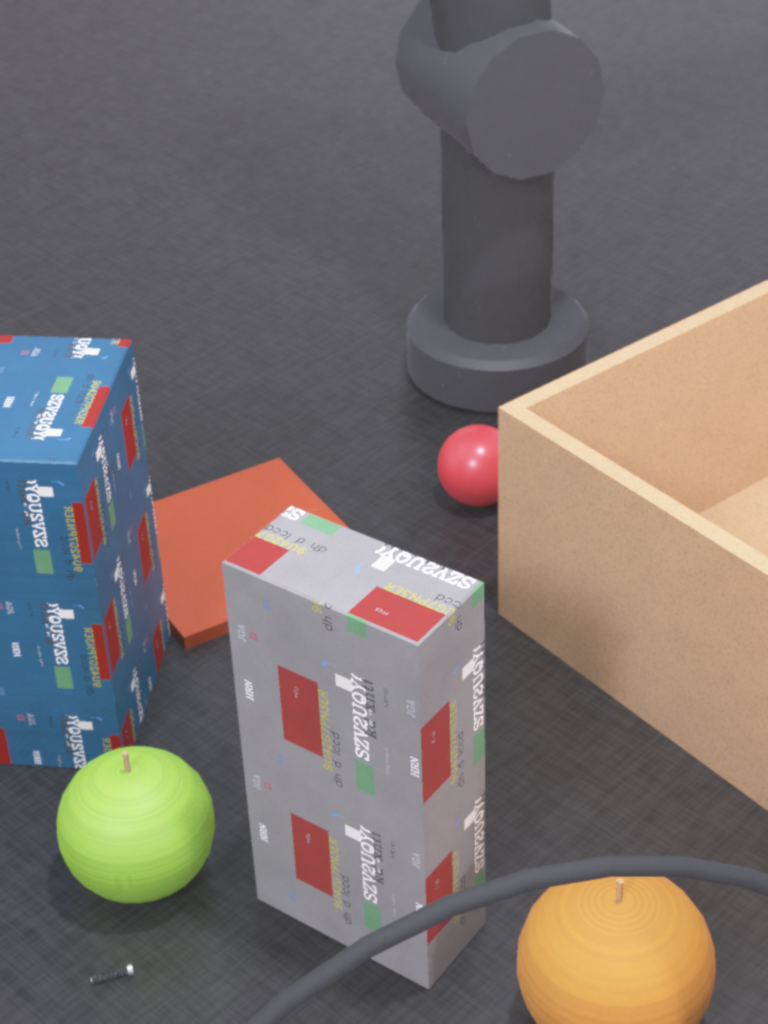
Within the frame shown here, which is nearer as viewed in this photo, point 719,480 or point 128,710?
point 128,710

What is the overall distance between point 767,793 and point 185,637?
0.932 ft

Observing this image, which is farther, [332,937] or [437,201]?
[437,201]

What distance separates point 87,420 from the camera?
76.9cm

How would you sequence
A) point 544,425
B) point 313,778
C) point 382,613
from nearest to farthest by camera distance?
1. point 382,613
2. point 313,778
3. point 544,425

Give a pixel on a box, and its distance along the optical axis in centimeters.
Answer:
(360, 732), 67.8 centimeters

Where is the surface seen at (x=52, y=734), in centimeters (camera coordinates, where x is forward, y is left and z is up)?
(83.4, 14.6, -9.8)

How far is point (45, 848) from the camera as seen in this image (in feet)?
2.646

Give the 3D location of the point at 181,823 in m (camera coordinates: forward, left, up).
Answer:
(0.751, 0.081, -0.124)

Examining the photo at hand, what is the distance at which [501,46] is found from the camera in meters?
0.945

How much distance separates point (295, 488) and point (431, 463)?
0.260 ft

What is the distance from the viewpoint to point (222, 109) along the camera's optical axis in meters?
1.419

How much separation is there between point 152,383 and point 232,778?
0.339 m

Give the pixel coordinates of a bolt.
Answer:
[113, 974]

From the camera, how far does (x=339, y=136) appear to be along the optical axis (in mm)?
1373

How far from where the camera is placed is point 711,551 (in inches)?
30.35

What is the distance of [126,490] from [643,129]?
0.675 m

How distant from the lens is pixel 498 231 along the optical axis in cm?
102.1

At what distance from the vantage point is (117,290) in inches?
47.21
